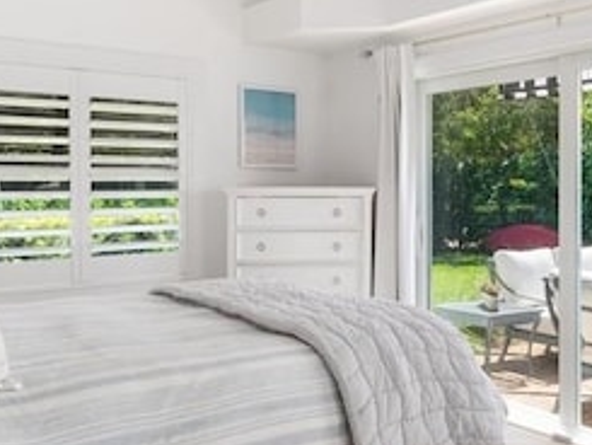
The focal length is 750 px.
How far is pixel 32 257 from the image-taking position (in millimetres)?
4121

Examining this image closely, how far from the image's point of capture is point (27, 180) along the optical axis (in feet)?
13.4

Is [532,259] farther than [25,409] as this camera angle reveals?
Yes

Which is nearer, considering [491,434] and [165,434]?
[165,434]

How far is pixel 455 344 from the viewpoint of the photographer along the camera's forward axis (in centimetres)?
235

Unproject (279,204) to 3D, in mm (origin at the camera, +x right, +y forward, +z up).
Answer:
(-75, 4305, 105)

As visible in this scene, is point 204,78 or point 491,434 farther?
point 204,78

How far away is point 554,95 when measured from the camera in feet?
11.9

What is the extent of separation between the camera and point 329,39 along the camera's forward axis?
4.51m

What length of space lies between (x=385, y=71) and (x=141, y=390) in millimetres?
2957

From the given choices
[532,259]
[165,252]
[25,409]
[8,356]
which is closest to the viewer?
[25,409]

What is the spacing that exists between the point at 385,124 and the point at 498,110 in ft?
2.35

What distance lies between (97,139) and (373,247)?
165 centimetres

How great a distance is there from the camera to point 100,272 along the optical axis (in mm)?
4281

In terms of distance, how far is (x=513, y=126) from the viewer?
3.87 meters

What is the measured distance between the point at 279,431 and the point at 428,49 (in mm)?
2840

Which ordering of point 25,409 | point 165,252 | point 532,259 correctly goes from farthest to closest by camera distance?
1. point 165,252
2. point 532,259
3. point 25,409

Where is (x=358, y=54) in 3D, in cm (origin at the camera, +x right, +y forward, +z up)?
(41, 474, 107)

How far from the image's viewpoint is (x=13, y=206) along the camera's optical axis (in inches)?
160

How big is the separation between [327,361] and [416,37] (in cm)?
265

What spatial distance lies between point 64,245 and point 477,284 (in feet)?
7.28

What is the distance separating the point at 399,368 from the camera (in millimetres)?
2199

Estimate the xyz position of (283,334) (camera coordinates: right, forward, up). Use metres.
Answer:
(-0.02, 2.30, -0.33)
